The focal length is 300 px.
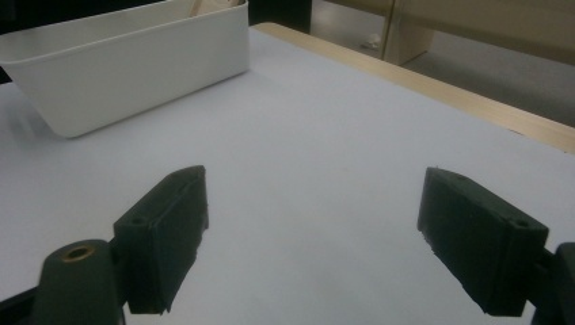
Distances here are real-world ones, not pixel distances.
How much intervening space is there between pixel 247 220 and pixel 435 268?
0.15 m

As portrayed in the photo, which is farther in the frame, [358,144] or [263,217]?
[358,144]

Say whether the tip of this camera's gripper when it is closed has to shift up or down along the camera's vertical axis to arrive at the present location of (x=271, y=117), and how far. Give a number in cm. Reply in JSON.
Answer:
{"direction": "up", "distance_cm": 6.1}

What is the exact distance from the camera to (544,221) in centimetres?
23.5

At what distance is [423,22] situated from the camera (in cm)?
160.6

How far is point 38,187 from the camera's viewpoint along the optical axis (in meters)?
0.28

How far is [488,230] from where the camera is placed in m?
0.07

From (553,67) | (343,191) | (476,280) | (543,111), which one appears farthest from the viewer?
(553,67)

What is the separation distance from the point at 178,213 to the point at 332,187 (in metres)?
0.21

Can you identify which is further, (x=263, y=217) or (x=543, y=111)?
(x=543, y=111)

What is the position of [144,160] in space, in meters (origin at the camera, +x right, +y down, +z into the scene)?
(-0.147, -0.002, 0.302)

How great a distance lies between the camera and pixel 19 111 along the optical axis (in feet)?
1.22

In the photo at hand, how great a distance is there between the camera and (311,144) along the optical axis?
0.32 m

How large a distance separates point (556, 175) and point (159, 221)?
349 millimetres

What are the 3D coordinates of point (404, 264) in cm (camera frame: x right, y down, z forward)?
(8.5, 7.4, 21.2)

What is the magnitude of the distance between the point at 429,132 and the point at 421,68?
6.239 feet

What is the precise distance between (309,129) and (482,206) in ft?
0.89

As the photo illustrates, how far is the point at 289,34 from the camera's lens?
62.9 cm

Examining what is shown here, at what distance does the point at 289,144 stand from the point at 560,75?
7.686 ft

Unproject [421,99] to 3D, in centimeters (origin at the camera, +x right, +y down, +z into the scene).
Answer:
(17.3, -8.1, 37.9)

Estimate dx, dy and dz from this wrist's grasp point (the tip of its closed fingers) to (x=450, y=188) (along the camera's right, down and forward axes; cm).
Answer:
(3.6, 0.1, -3.1)

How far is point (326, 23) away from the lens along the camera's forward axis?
255.3 centimetres

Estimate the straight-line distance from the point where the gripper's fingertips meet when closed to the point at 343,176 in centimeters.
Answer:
17.3

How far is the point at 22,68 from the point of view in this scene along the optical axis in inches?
10.56

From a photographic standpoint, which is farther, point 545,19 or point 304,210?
point 545,19

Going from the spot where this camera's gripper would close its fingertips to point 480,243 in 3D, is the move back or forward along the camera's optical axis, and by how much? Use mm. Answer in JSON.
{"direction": "back", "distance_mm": 42}

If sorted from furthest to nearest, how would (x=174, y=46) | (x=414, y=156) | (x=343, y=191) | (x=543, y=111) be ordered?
(x=543, y=111) > (x=174, y=46) > (x=414, y=156) > (x=343, y=191)
